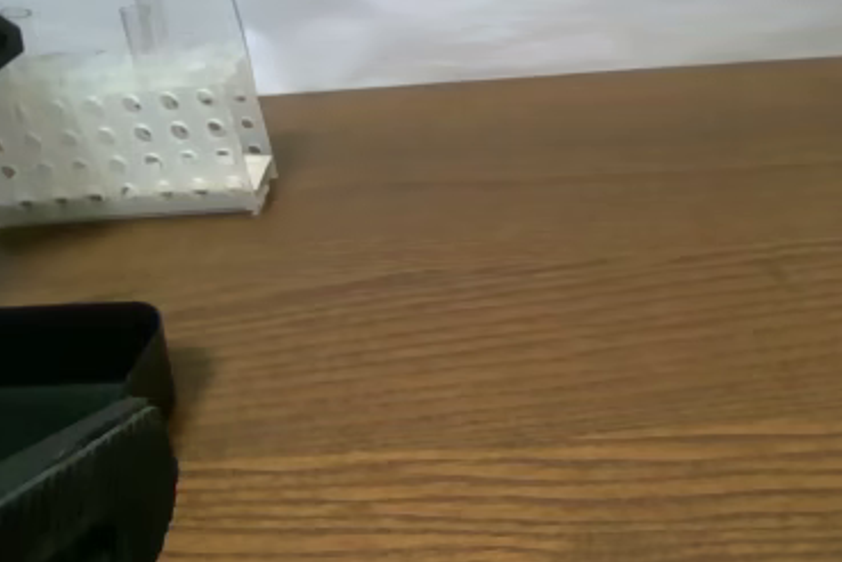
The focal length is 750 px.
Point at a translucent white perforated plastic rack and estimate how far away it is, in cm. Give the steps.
Pixel: (106, 133)
Endpoints: (95, 57), (106, 218)
Span in the image = √((106 − 95)² + (218 − 57)²) = 161 px
True span ≈ 10.1 cm
Depth = focal length × true span / span in the image = 750 × 10.1 / 161 = 47.0 cm
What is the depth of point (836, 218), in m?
0.44
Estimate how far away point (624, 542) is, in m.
0.27
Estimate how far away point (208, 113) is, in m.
0.44
